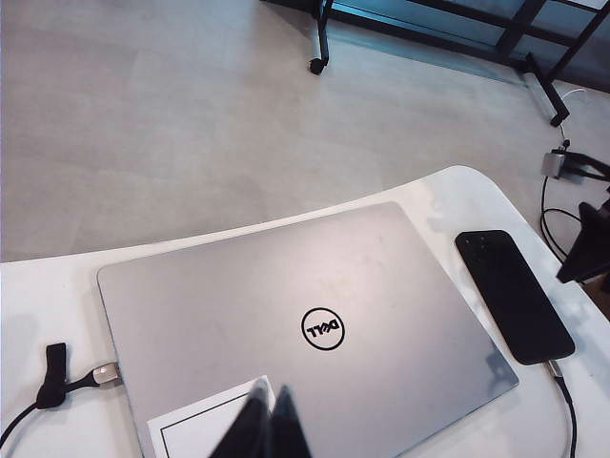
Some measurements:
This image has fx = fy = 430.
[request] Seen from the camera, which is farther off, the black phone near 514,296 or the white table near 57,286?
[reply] the black phone
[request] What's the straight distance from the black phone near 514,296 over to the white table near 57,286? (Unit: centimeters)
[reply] around 45.3 cm
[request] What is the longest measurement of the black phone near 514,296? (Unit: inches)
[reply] around 6.3 in
